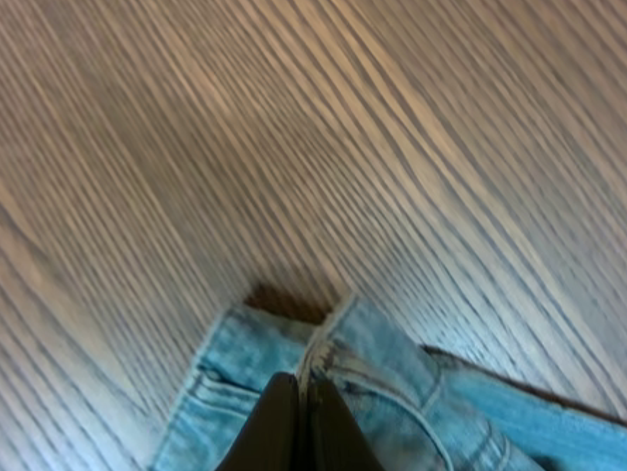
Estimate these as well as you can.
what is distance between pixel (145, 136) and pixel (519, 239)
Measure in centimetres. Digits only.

15.7

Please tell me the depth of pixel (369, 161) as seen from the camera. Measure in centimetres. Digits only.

18.6

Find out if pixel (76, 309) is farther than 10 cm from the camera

yep

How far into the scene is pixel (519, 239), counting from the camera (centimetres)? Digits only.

18.3

